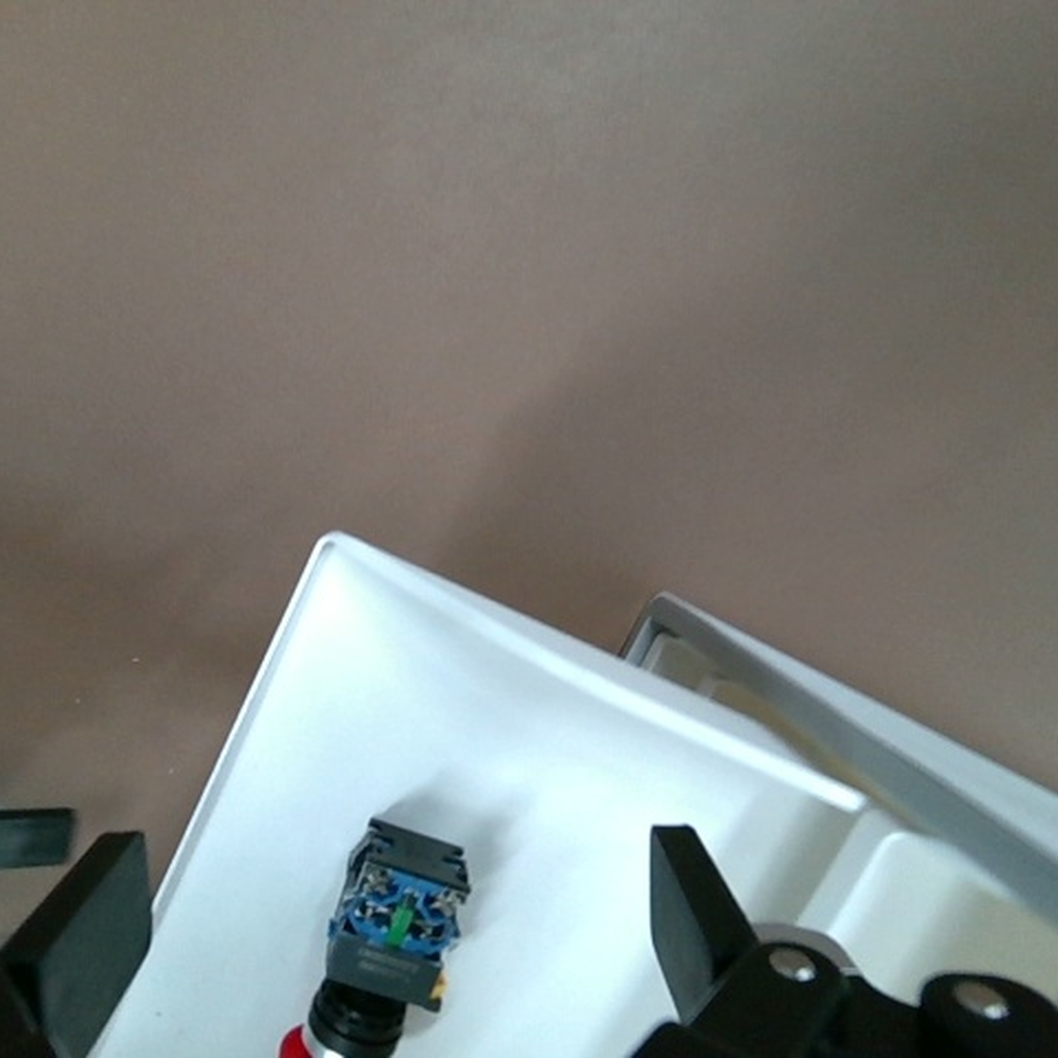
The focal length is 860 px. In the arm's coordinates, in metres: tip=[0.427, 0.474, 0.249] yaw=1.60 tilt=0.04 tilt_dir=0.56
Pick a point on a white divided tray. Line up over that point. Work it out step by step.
White divided tray: at (413, 704)
Spot straight below the gripper: (408, 678)
Offset right in the picture: about 0.002 m
Offset up in the picture: about -0.008 m
Picture right, in the arm's axes = (cos(yaw), sin(yaw)) = (cos(1.60), sin(1.60)) = (-0.029, 1.000)
Picture up, in the arm's axes = (-sin(yaw), cos(yaw)) = (-1.000, -0.029)
Move = offset right * picture right + offset up * picture up = 0.002 * (-0.029, 1.000) + (-0.008) * (-1.000, -0.029) = (0.008, 0.002) m
Goal = tip + move = (0.427, 0.474) + (0.008, 0.002) = (0.435, 0.476) m
Distance to move = sqrt(0.008^2 + 0.002^2) = 0.008 m
Lined up before moving (within 0.02 m)? 0.008 < 0.02, so yes
